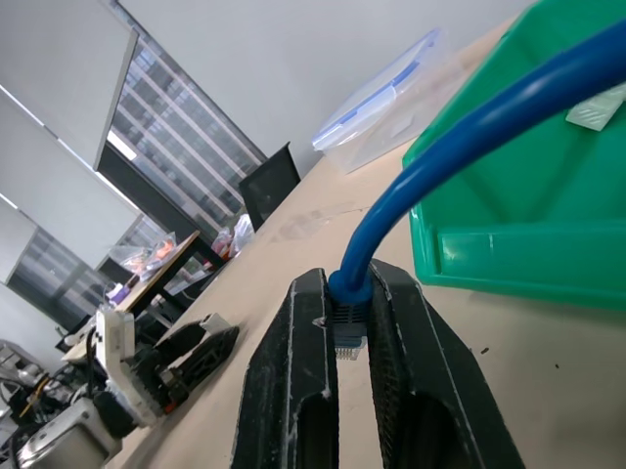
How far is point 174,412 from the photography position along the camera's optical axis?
0.36 m

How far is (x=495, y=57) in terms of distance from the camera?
201 millimetres

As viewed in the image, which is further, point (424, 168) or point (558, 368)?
point (558, 368)

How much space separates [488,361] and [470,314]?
2.9 centimetres

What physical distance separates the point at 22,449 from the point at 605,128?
45.3 centimetres

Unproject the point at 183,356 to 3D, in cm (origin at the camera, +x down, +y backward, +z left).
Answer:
(12.7, -40.1, 13.0)

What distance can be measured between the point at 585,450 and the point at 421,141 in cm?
12.7

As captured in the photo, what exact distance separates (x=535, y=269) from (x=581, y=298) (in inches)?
0.62

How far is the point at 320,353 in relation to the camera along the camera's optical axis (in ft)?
0.21

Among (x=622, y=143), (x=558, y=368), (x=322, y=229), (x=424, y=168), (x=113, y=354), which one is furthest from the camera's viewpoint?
(x=322, y=229)

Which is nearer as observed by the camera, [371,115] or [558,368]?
[558,368]

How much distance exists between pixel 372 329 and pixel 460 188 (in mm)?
122

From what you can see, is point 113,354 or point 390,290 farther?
point 113,354

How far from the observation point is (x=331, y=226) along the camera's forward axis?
0.41 meters

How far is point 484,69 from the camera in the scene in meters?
0.20

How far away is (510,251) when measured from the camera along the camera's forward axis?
0.442ft

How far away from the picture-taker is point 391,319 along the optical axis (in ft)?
0.23

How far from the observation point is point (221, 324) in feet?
1.26

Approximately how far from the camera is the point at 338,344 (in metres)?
0.09

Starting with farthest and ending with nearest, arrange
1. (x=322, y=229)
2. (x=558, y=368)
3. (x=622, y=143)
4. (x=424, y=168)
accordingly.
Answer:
(x=322, y=229) → (x=622, y=143) → (x=558, y=368) → (x=424, y=168)

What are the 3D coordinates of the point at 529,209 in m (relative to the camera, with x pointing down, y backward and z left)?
(-0.012, -0.185, -0.107)

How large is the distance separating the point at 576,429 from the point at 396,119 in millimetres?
329

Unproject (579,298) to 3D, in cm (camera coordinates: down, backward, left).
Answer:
(1.9, -11.5, -8.2)
